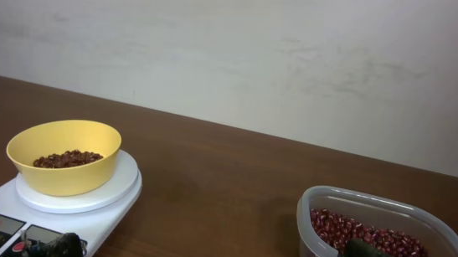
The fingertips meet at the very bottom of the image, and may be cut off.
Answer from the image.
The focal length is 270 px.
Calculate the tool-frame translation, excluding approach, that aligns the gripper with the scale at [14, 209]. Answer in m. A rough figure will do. 0.22m left, then 0.11m down.
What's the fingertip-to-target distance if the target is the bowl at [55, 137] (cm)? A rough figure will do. ~34cm.
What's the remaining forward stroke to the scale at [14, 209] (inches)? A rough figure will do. ~7in.
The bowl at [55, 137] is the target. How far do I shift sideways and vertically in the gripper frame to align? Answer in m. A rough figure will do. 0.21m left, then 0.06m down.
